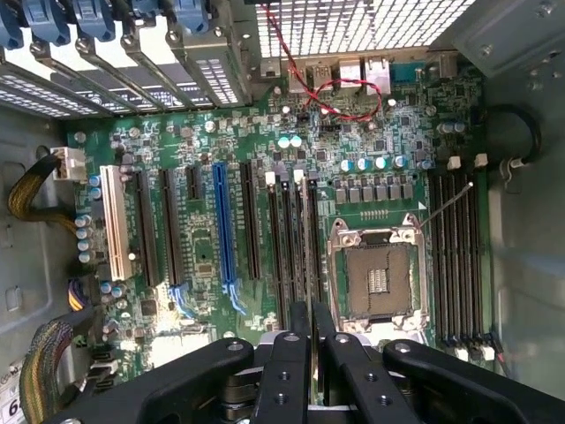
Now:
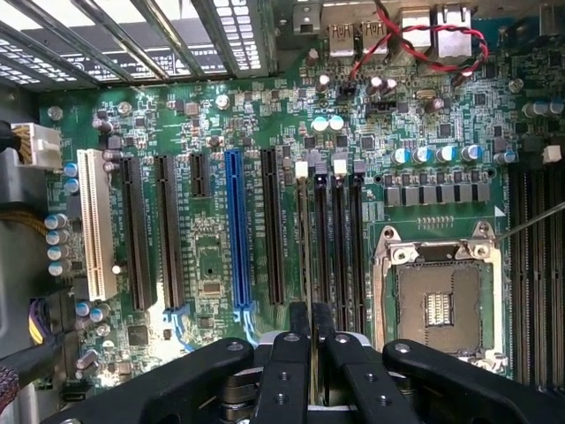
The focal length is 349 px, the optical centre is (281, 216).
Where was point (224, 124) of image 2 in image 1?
[211, 144]
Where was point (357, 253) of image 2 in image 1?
[315, 239]
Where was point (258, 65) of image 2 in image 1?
[235, 99]
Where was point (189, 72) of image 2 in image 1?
[182, 104]
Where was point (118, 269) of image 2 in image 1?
[133, 256]
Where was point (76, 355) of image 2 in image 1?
[101, 324]
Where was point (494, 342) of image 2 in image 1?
[421, 304]
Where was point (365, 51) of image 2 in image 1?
[315, 88]
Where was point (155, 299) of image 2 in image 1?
[162, 279]
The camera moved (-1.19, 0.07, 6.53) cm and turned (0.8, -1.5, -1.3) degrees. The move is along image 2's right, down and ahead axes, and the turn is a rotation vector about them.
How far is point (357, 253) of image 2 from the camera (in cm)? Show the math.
Same point in image 1: (315, 239)
Lens distortion: small
With the camera's turn undone = (315, 239) rotated by (-0.8, 1.5, 1.3) degrees = (324, 245)
Shift in x = 324 - 357 = -33 px
Pixels from centre = 324 - 281 = 43 px
Depth = (focal length * move right - pixels from centre * move ahead) / shift = (349 * (-1.19) - 43 * 6.53) / (-33) = (-415.31 - 280.79) / (-33) = -696.1 / (-33) = 21.1 cm
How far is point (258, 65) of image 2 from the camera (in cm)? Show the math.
Same point in image 1: (235, 99)
Lens distortion: small
With the camera's turn undone = (235, 99) rotated by (-0.8, 1.5, 1.3) degrees = (247, 104)
Shift in y = 104 - 65 = 39 px
Pixels from centre = 104 - 216 = -112 px
Depth = (focal length * move down - pixels from centre * move ahead) / shift = (349 * 0.07 - (-112) * 6.53) / 39 = (24.43 - (-731.36)) / 39 = 755.79 / 39 = 19.4 cm
